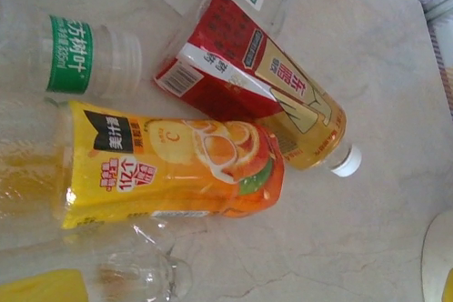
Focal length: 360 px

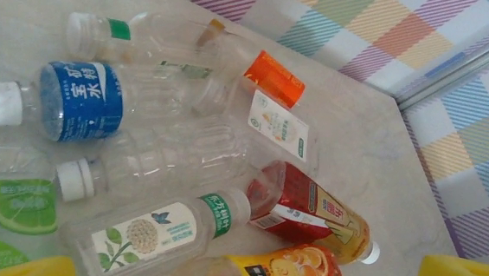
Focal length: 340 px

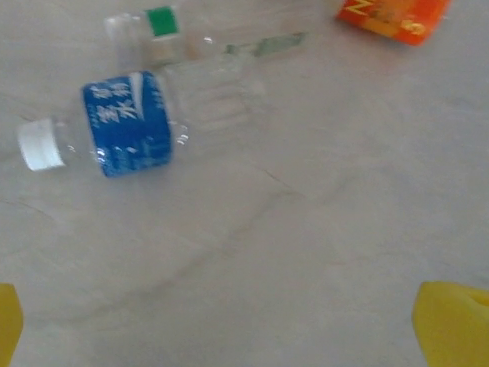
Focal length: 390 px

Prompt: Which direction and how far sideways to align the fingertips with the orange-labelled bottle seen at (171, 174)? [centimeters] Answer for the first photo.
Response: Left: 4.6 centimetres

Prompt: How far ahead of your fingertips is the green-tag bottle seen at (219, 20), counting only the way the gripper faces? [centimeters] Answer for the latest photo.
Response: Approximately 22.8 centimetres

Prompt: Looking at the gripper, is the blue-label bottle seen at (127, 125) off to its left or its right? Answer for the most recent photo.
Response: Left

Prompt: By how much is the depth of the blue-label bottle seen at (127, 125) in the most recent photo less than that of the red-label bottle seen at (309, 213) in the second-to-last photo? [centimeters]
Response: 11.2 centimetres

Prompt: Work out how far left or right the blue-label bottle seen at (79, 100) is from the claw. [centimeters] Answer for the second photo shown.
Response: Left: 12.1 centimetres

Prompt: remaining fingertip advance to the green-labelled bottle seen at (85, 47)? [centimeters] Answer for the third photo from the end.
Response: Approximately 12.0 centimetres

